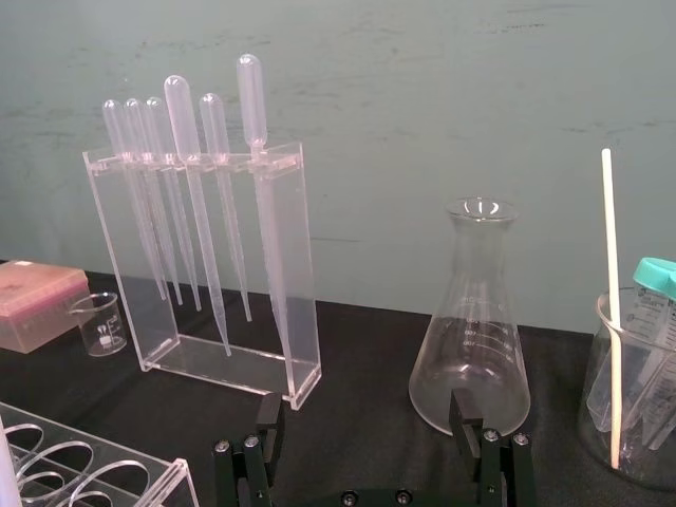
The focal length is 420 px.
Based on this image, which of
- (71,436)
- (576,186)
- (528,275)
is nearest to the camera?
(71,436)

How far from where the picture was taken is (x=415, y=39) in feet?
1.835

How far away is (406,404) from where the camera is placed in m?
0.307

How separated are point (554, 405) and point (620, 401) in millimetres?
64

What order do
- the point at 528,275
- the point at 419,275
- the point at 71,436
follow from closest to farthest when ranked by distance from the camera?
the point at 71,436
the point at 528,275
the point at 419,275

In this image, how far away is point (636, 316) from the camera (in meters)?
0.251

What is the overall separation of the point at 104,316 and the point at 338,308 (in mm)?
222

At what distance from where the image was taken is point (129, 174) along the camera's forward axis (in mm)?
307

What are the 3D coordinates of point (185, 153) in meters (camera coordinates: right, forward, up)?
(-0.101, 0.267, 0.069)

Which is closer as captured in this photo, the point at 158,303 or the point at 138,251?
the point at 138,251

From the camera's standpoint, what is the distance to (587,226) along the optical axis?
570 millimetres

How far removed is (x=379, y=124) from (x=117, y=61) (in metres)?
0.498

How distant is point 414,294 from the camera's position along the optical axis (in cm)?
70.8

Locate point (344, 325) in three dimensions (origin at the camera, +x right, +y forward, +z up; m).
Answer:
(0.003, 0.409, -0.064)

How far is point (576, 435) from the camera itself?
0.272 m

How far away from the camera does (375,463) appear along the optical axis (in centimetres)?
26.2

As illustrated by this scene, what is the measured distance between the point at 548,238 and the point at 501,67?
0.245 m

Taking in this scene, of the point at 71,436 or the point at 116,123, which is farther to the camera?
the point at 116,123

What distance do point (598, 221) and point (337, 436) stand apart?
482mm

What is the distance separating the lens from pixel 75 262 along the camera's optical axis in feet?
3.277

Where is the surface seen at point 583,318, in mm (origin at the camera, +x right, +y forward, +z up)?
(362, 619, -87)

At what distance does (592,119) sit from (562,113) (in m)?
0.036

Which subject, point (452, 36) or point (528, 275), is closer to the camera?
point (452, 36)
